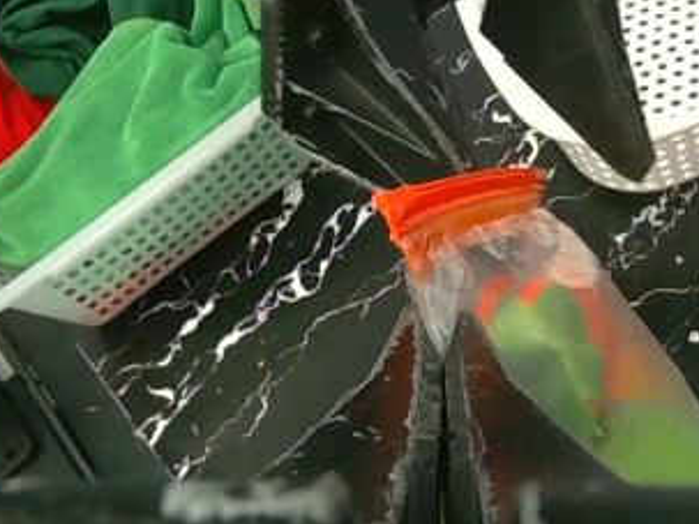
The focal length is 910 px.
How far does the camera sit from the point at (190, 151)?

53.1 centimeters

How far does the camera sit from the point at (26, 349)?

65.1 centimeters

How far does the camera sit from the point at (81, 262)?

55.3 centimeters

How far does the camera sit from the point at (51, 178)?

57.9 centimeters

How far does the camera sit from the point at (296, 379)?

55.2 centimeters

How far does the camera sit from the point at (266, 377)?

56.1 centimeters

